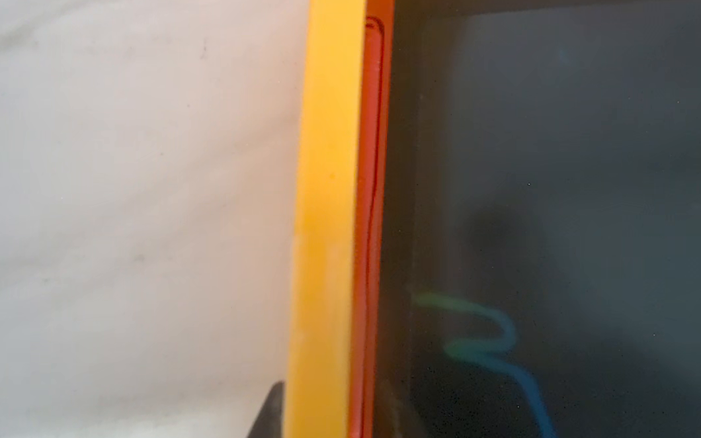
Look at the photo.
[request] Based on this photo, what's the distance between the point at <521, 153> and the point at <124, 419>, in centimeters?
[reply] 11.4
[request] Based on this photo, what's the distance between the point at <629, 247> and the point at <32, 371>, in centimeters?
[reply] 14.0
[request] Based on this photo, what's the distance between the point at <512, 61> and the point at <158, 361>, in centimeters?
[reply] 11.3
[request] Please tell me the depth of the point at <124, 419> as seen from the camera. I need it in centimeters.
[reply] 11.7
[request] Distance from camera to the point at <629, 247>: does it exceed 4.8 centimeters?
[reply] yep
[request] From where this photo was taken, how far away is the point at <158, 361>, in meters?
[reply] 0.119
